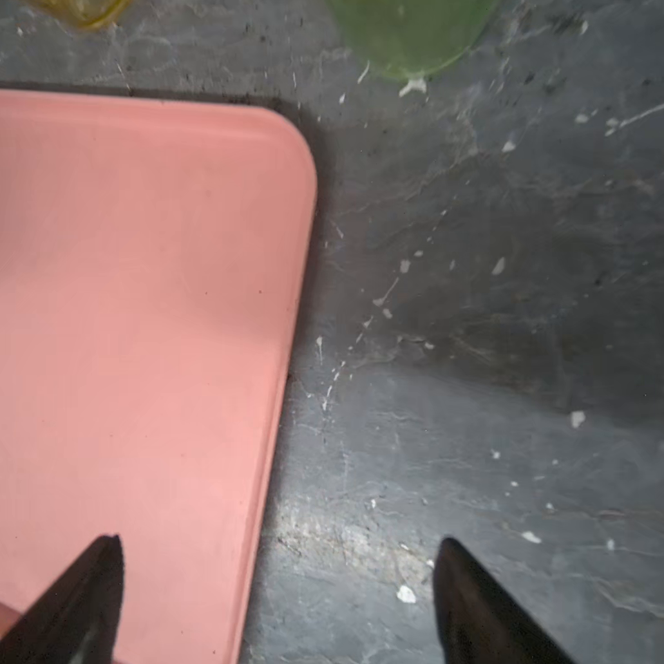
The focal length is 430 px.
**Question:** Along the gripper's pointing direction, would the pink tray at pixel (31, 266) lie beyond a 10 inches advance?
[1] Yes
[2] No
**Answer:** 2

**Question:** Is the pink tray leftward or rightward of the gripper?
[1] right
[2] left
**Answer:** 2

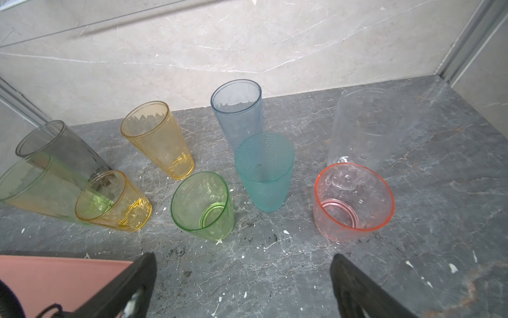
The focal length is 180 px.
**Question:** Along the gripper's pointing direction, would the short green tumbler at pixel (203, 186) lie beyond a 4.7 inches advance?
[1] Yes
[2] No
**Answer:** 1

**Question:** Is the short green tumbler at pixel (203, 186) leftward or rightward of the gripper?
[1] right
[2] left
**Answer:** 2

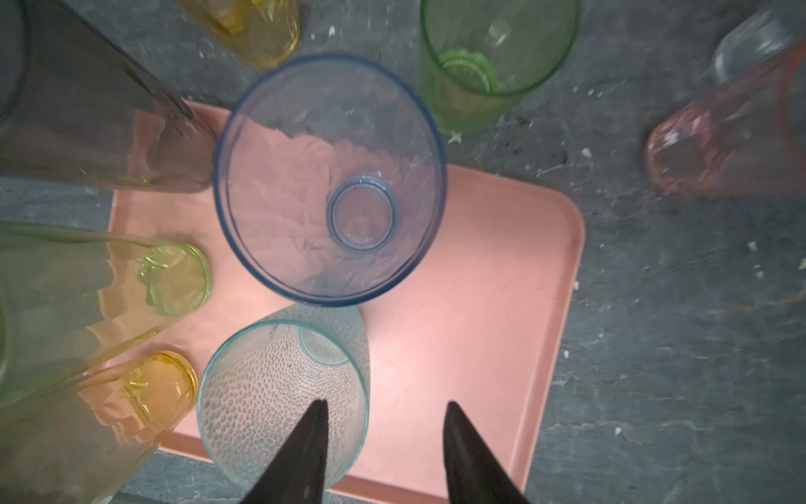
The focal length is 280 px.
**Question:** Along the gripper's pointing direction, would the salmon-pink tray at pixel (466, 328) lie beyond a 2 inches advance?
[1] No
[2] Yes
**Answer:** 2

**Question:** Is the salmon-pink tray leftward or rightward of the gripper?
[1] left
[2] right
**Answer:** 2

